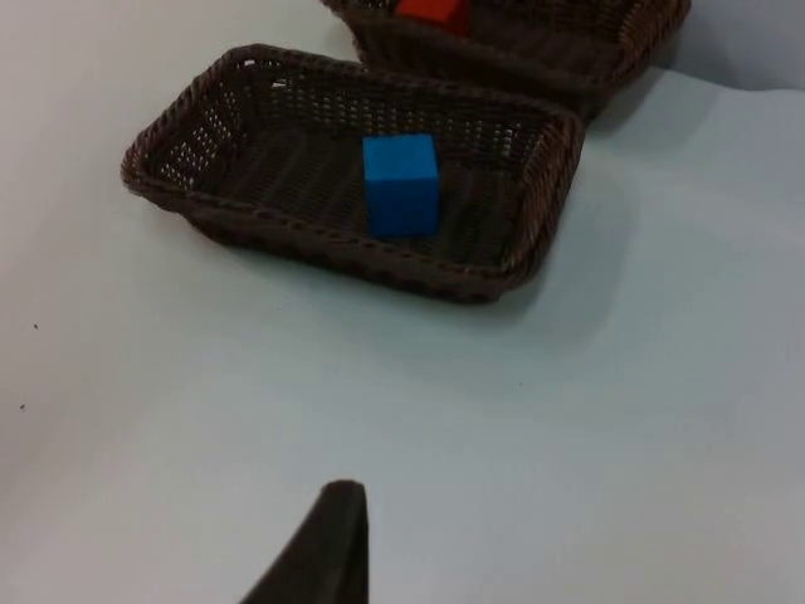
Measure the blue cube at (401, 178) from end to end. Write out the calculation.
Physical span ≈ 7.0 cm
Opposite edges: (401, 135), (401, 235)
Span in the image = 235 - 135 = 100 px
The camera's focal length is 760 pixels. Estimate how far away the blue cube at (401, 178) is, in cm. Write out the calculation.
Depth = focal length * physical span / span in the image = 760 * 7.0 / 100 = 53.2 cm
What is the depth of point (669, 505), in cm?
42.0
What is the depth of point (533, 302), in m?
0.520
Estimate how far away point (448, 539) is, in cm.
40.6
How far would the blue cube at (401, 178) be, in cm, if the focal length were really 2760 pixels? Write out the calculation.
Depth = focal length * physical span / span in the image = 2760 * 7.0 / 100 = 193.2 cm
